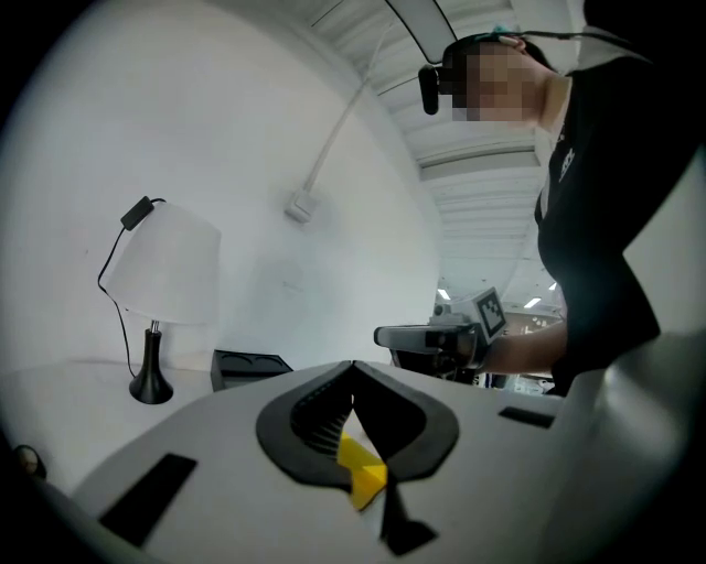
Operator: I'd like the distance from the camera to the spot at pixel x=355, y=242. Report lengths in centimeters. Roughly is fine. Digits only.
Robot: 80
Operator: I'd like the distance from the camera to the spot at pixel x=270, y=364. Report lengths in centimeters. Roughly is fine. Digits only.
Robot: 43
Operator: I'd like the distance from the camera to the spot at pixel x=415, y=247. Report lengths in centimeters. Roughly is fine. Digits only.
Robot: 140
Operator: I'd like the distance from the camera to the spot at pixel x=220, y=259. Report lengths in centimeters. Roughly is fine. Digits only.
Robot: 38
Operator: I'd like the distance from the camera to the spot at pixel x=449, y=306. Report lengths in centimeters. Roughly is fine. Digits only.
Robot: 24
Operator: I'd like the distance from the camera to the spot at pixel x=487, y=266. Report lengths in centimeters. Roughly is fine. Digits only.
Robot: 301
